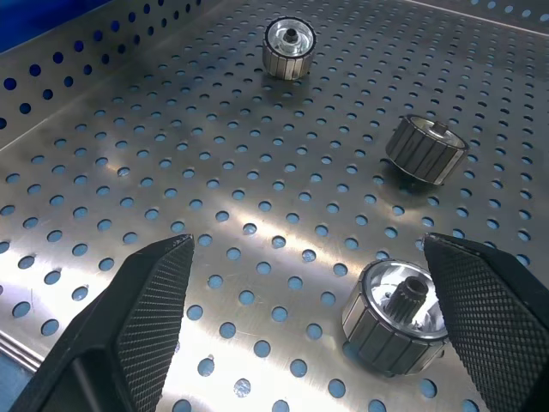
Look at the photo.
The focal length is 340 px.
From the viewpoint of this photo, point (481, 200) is 0.194 metres away.
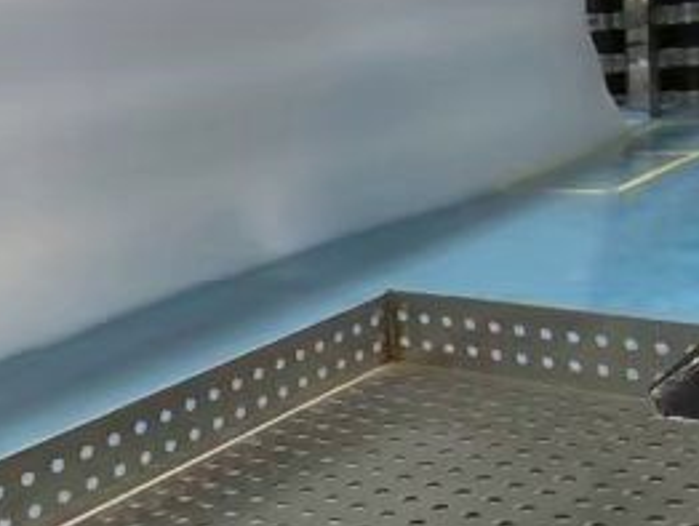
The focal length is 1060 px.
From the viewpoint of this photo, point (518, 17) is 1.120 metres away.
